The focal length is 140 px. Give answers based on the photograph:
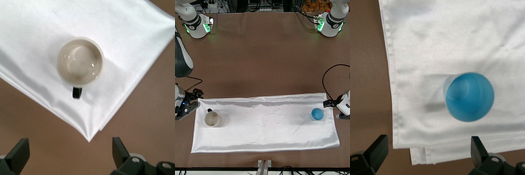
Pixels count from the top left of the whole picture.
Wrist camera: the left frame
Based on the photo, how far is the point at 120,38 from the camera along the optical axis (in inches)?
13.36

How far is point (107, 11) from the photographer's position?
1.088ft

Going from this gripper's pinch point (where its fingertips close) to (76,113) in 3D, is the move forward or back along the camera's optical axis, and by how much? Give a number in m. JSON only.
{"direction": "forward", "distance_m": 0.199}

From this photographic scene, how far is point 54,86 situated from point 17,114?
0.439 feet

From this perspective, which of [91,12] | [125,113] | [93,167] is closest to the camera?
[91,12]

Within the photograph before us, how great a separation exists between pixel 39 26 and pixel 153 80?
310mm

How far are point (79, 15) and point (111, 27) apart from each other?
0.269 feet

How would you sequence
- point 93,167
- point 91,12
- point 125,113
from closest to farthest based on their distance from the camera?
point 91,12 → point 125,113 → point 93,167

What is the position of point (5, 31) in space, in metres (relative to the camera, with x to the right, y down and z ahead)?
(-0.205, -0.142, 0.342)

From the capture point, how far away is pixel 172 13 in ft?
1.080

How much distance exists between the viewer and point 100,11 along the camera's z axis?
0.332 meters

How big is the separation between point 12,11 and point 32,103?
0.236m

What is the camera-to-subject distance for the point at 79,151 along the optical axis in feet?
1.272

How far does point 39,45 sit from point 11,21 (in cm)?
9.2

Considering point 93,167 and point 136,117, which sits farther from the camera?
point 93,167

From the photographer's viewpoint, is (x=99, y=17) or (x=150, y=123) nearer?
(x=99, y=17)

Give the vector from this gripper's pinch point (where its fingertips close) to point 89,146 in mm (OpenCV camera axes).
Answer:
(23, 101, 222)

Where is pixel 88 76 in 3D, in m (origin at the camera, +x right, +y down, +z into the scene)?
(0.003, -0.027, 0.351)

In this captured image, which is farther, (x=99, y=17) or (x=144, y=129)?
(x=144, y=129)

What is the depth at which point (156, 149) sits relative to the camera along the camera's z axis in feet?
1.245

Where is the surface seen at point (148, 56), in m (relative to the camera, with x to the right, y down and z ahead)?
(0.145, -0.072, 0.341)

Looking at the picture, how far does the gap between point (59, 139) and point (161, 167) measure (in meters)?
0.327

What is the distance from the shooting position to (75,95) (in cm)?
30.9

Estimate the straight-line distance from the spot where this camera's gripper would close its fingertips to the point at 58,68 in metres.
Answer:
0.154

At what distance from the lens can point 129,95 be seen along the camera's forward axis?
361 millimetres

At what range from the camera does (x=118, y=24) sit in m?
0.335

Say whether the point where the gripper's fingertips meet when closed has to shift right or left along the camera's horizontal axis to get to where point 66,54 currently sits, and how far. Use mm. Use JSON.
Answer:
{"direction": "left", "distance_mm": 31}
